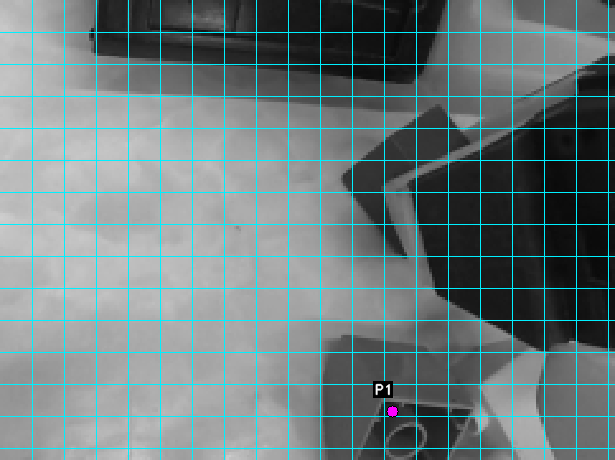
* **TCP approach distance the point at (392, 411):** 2 inches.
